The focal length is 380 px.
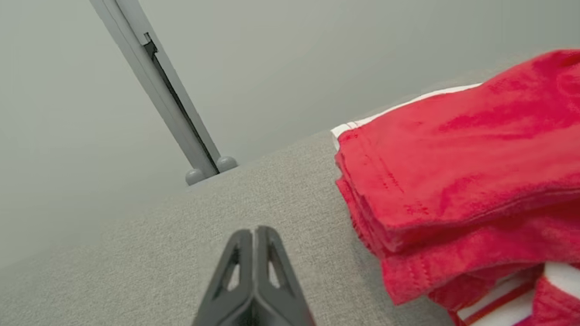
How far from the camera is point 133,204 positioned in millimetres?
778

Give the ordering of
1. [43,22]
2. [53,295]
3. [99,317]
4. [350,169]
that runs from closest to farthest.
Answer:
[350,169], [99,317], [53,295], [43,22]

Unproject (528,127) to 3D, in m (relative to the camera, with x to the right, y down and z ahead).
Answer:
(0.116, -0.017, 0.202)

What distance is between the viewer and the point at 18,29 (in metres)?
0.61

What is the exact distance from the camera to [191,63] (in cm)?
68.1

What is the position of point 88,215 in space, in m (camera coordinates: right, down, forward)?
(-0.440, 0.113, 0.775)

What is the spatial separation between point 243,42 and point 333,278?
54.1cm

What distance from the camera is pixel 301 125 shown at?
0.76 metres

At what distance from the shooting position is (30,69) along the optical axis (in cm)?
64.4

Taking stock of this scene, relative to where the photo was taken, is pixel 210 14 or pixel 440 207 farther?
pixel 210 14

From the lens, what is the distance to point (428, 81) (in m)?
0.76

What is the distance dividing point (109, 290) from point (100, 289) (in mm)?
13

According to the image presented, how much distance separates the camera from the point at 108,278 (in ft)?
1.03

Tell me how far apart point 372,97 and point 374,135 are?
550mm

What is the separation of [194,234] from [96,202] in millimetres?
550

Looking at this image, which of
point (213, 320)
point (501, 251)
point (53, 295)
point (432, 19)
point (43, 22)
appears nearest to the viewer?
point (213, 320)

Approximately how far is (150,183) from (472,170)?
2.332 ft

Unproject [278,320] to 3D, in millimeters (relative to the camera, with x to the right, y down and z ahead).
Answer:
(-2, 31, 72)

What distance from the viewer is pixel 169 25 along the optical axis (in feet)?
2.13

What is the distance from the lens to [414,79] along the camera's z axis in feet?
2.46

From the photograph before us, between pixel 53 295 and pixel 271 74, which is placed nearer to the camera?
pixel 53 295

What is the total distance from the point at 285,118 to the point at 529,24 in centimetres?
45.7

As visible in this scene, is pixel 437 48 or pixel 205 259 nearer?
pixel 205 259
